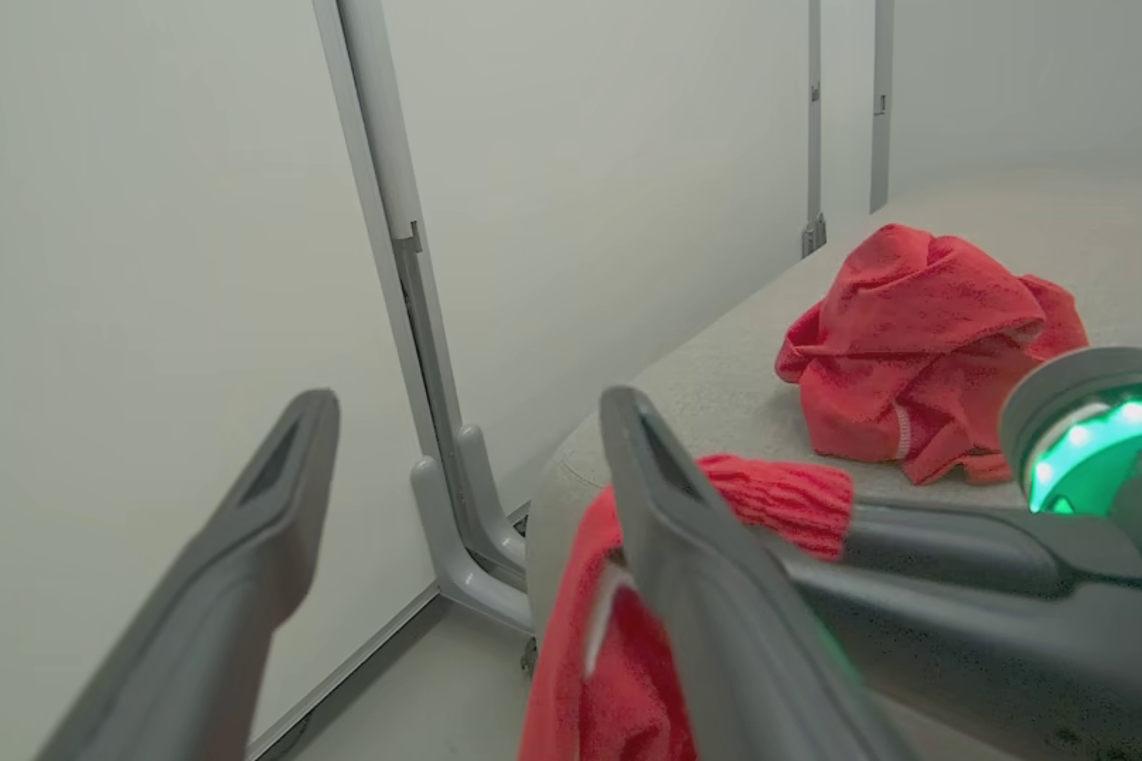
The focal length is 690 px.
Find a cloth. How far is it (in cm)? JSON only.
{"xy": [906, 355], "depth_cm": 41.9}
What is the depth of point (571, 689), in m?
0.11
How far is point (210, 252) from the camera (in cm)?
58.8
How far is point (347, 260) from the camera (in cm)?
69.3
